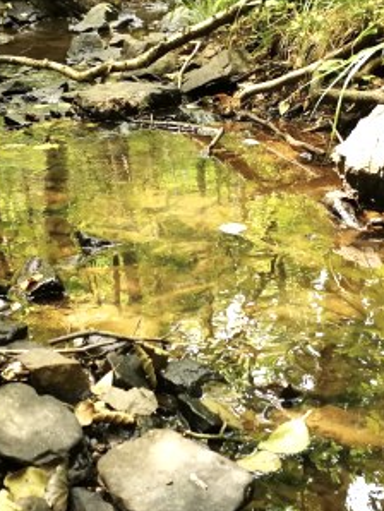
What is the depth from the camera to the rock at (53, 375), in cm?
219.7
